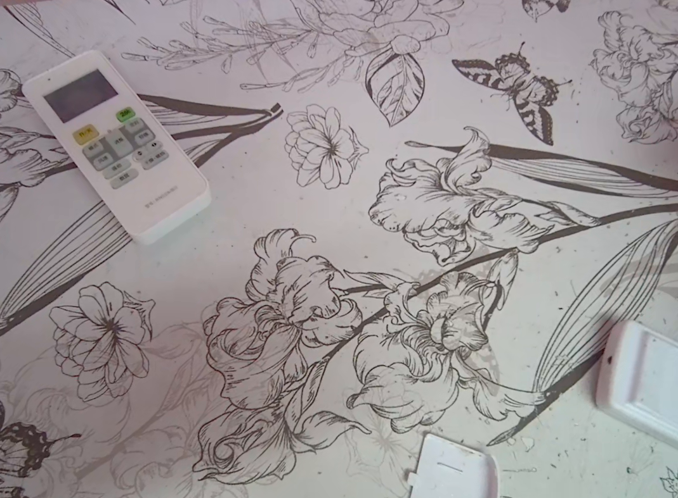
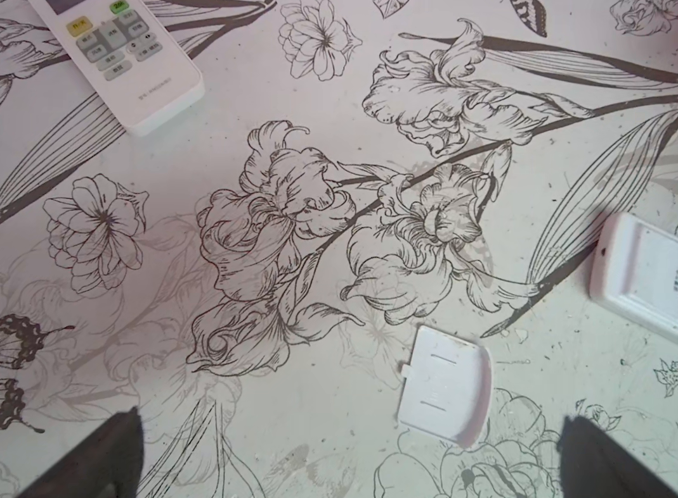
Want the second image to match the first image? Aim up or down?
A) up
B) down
A)
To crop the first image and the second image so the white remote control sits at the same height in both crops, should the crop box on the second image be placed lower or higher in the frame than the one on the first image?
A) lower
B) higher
B)
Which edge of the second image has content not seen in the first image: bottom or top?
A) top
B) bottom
B)
